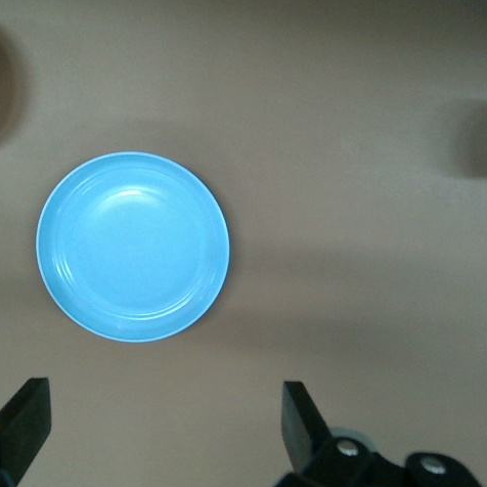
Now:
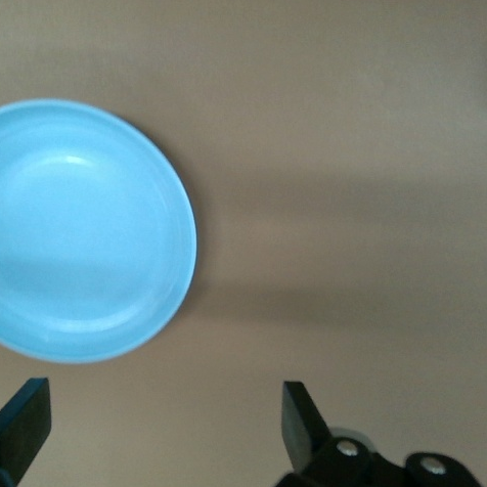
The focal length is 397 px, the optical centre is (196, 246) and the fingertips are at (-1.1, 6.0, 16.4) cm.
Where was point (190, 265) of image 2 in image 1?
[223, 273]
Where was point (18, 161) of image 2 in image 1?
[106, 192]
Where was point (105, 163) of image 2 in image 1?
[166, 196]
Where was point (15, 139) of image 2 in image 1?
[106, 177]
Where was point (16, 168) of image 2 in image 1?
[104, 197]
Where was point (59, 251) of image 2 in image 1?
[127, 258]
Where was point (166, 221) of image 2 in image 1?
[207, 239]
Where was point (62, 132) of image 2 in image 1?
[139, 173]
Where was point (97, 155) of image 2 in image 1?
[161, 190]
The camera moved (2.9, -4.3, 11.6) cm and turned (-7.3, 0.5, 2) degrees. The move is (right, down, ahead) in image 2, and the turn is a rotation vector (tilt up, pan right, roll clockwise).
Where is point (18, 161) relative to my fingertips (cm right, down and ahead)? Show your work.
Match in image 1: (106, 192)
Lens distortion: small
Without the rotation = (106, 192) rotated by (7.3, -0.5, -2) degrees = (97, 142)
Parallax in x = 97 - 18 = 79 px
Pixels from centre = 97 - 196 = -99 px
Depth = (focal length × move right - pixels from centre × move ahead) / parallax = (397 × 2.9 - (-99) × 11.6) / 79 = (1151.3 - (-1148.4)) / 79 = 2299.7 / 79 = 29.1 cm
Right of the camera = (x - centre x) × depth / focal length = (18 - 196) × 29.1 / 397 = -13.0 cm
Down from the camera = (y - centre y) × depth / focal length = (161 - 246) × 29.1 / 397 = -6.2 cm
Offset = (right, down, depth) - fingertips = (-13.0, -6.2, 29.1) - (-1.1, 6.0, 16.4) = (-11.9, -12.2, 12.7) cm
Would closing now pinch that exact spot? no
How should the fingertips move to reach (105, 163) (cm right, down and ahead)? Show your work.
Match in image 1: (166, 196)
Lens distortion: small
Without the rotation = (166, 196) rotated by (7.3, -0.5, -2) degrees = (159, 145)
Parallax in x = 159 - 105 = 54 px
Pixels from centre = 159 - 196 = -37 px
Depth = (focal length × move right - pixels from centre × move ahead) / parallax = (397 × 2.9 - (-37) × 11.6) / 54 = (1151.3 - (-429.2)) / 54 = 1580.5 / 54 = 29.3 cm
Right of the camera = (x - centre x) × depth / focal length = (105 - 196) × 29.3 / 397 = -6.7 cm
Down from the camera = (y - centre y) × depth / focal length = (163 - 246) × 29.3 / 397 = -6.1 cm
Offset = (right, down, depth) - fingertips = (-6.7, -6.1, 29.3) - (-1.1, 6.0, 16.4) = (-5.6, -12.1, 12.9) cm
Would closing now pinch that exact spot? no
